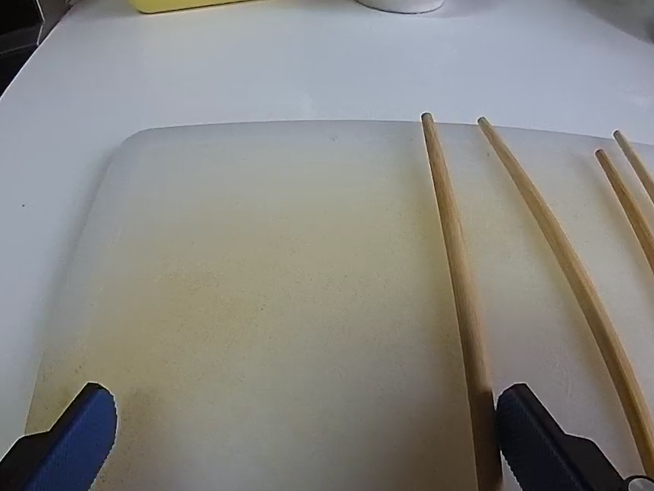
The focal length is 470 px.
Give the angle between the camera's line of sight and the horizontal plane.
about 53 deg
